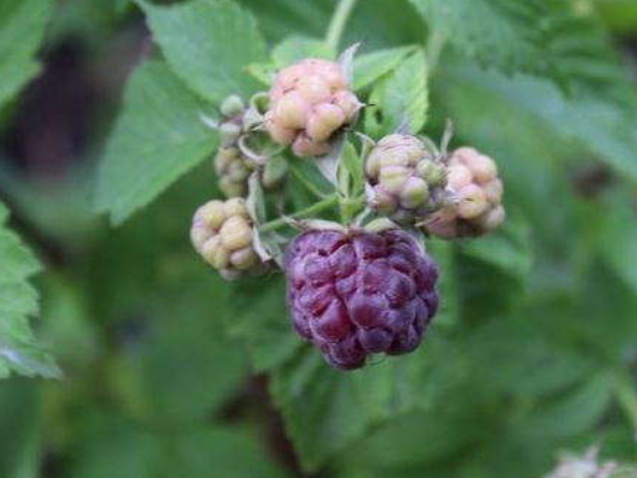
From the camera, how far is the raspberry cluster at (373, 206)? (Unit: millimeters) 208 mm
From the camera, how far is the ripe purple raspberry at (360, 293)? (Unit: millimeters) 207 mm
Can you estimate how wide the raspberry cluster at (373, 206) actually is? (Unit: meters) 0.033 m
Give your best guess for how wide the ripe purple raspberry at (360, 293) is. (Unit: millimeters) 17 mm
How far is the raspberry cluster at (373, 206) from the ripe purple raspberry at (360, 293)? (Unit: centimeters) 1.0 cm
